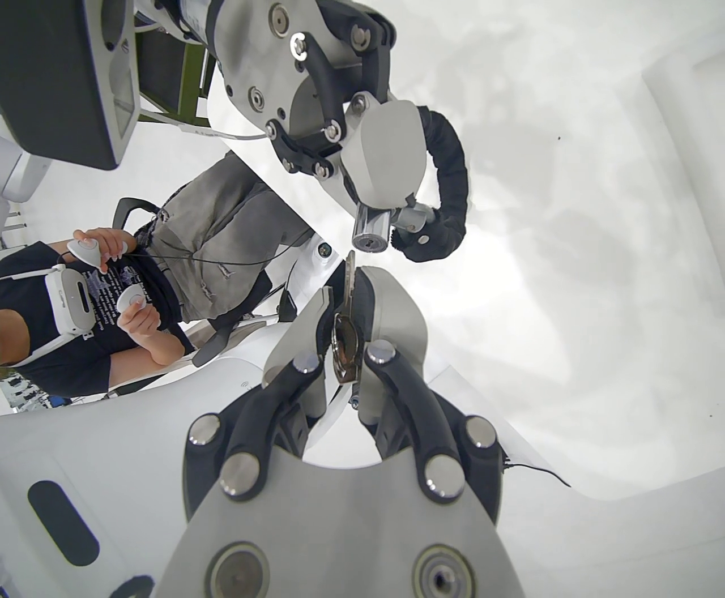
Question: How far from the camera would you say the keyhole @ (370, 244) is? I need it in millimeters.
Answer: It's 139 millimeters away.

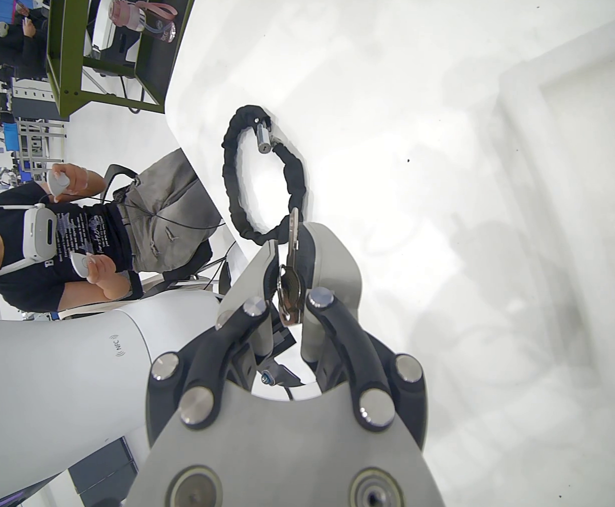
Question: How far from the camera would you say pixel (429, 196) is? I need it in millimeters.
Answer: It's 251 millimeters away.

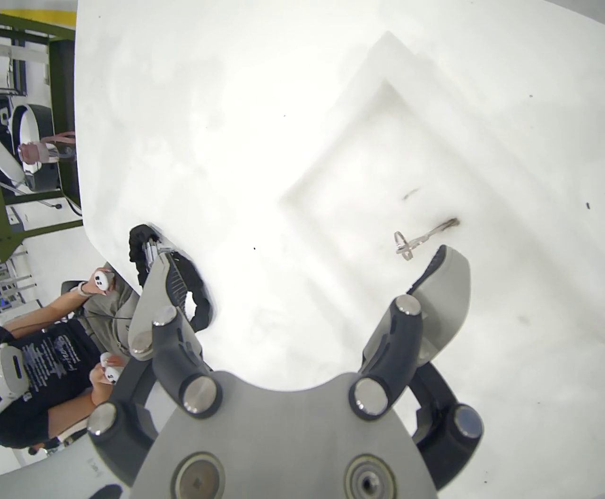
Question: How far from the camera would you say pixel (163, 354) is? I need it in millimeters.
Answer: It's 73 millimeters away.

